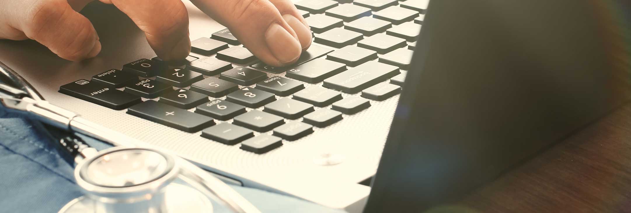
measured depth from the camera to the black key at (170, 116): 329 mm
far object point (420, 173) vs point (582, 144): point (582, 144)
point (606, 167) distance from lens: 308 mm
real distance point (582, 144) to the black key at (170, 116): 148 mm
